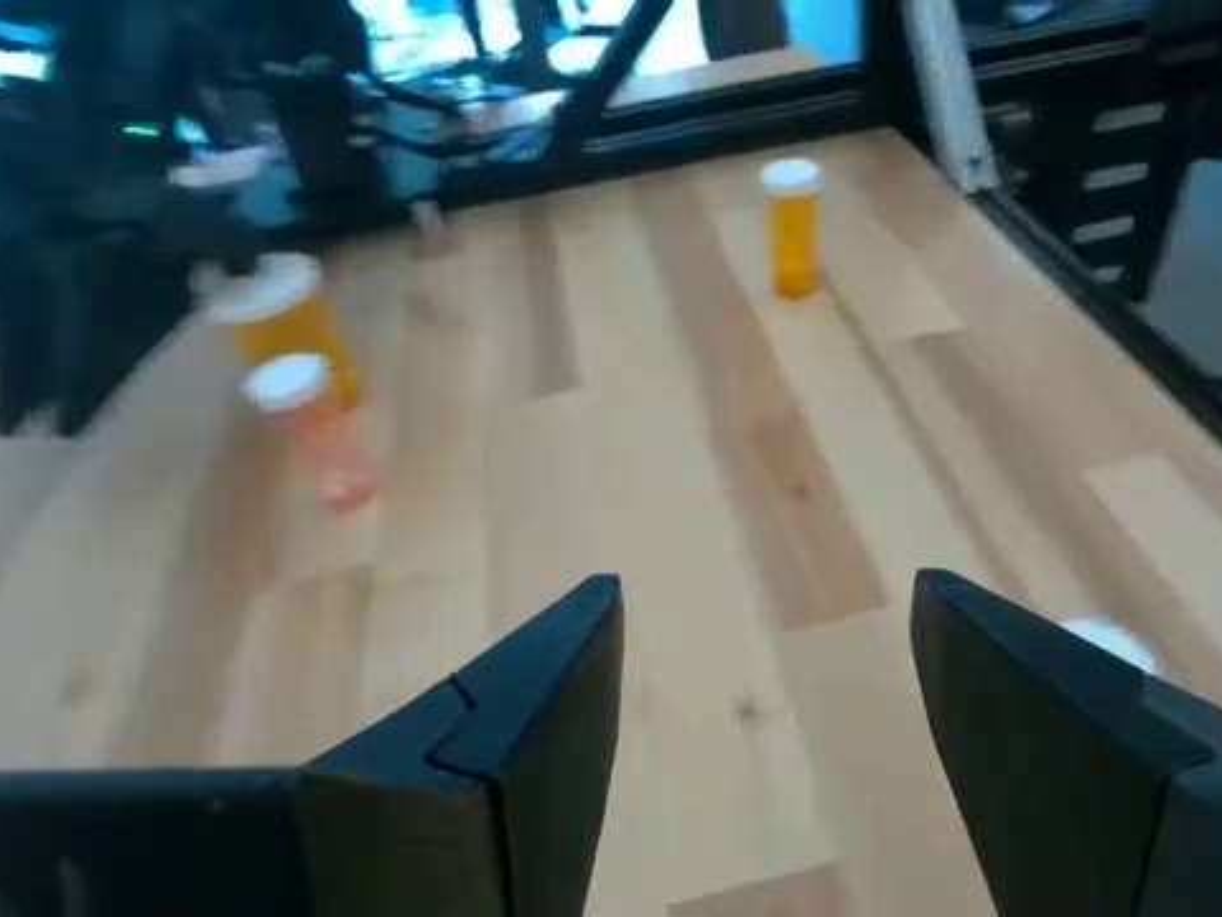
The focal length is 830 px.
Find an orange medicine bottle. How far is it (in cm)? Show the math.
Pixel: (793, 177)
Endpoints: (791, 159), (791, 296)
Span in pixels = 296 - 159 = 137 px
Actual span ≈ 6.4 cm
Depth = focal length · actual span / span in pixels = 830 · 6.4 / 137 = 38.8 cm
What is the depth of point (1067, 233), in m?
0.61
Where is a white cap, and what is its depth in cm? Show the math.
Pixel: (288, 380)
Endpoints: (247, 395), (327, 369)
Span in pixels = √((327 - 247)² + (395 - 369)²) = 84 px
Actual span ≈ 3.0 cm
Depth = focal length · actual span / span in pixels = 830 · 3.0 / 84 = 29.6 cm
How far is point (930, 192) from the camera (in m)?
0.47
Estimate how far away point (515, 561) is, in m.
0.30
